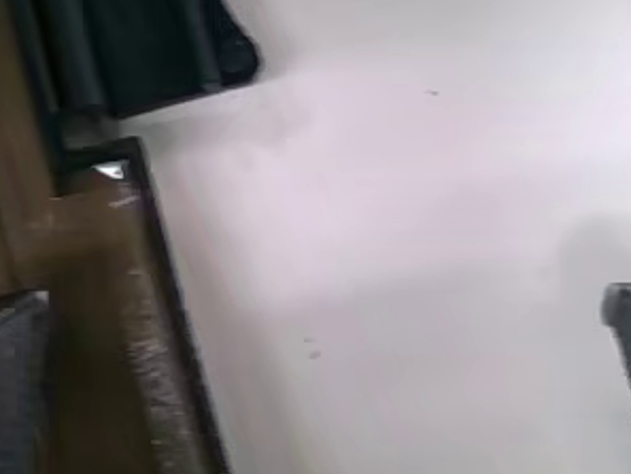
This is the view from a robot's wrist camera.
> camera to the point at 124,134 distance pls
Use m. Just the number.
0.109
> Is the camera more than 0.27 m away from the point at 362,358? Reply YES or NO.
NO
> i need the depth for the point at 164,396
Use m. Just the number.
0.103
> the depth at the point at 538,243 (m)? Just the number.
0.122
> Estimate, in the real 3D scene, the distance from the point at 487,56 to the point at 124,134. Use m. Just the number.
0.054
> Let me know the depth of the point at 211,217. Use m. Just the number.
0.111
> Tell me the distance between the point at 362,358 and the point at 164,396. Use m. Just the number.
0.027
> What distance separates the point at 362,273 from the camera (m)? Just the number.
0.116
